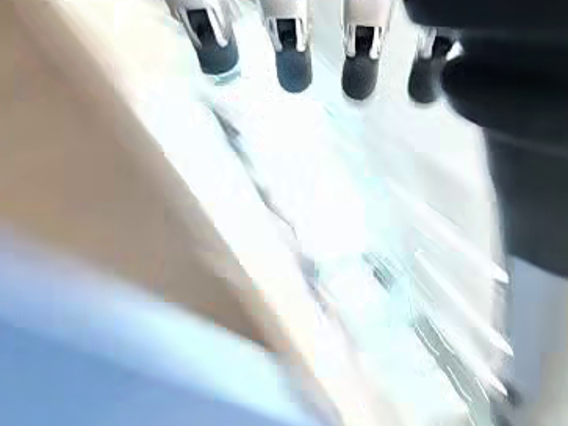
[INFO] the spot at <113, 365> distance from lens (meters): 0.151
[INFO] the spot at <365, 66> observed depth (meters): 0.168
[INFO] the spot at <359, 69> observed depth (meters): 0.169
[INFO] distance camera to the spot at <125, 425> (meters): 0.154
[INFO] est. distance the spot at <359, 69> to the spot at <61, 376> (meters): 0.132
[INFO] dist the spot at <365, 66> to the spot at <174, 400> (meters): 0.128
[INFO] the spot at <564, 274> depth estimate (meters): 0.062
[INFO] measured distance the spot at <113, 365> to the spot at <564, 274> (meters): 0.129
